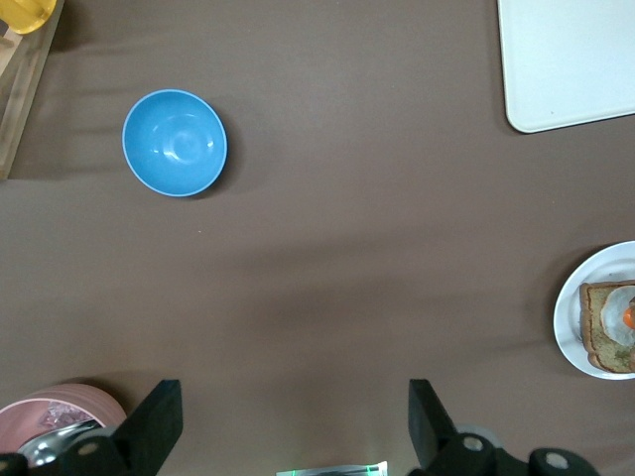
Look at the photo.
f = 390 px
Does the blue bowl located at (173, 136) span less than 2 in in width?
No
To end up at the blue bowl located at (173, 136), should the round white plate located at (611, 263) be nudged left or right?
left
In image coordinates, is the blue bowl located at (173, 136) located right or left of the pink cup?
right
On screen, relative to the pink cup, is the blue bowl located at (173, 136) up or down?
up
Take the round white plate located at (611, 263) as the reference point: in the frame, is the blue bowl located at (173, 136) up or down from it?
up
